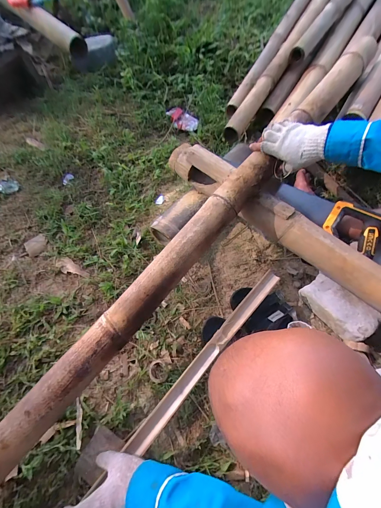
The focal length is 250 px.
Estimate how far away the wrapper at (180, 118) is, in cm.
102.2
